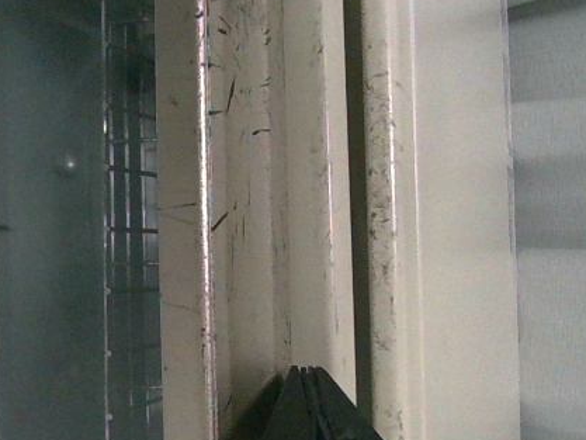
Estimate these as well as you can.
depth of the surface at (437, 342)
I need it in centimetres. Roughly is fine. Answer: Maybe 13 cm.
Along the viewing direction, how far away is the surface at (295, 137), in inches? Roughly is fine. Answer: About 4 in from the camera.
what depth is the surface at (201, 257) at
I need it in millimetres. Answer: About 88 mm.
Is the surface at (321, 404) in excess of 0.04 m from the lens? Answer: Yes
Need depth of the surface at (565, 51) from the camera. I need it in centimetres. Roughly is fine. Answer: Estimated at 30 cm.
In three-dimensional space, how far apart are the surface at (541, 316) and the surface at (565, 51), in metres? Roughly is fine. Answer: Close to 0.14 m.
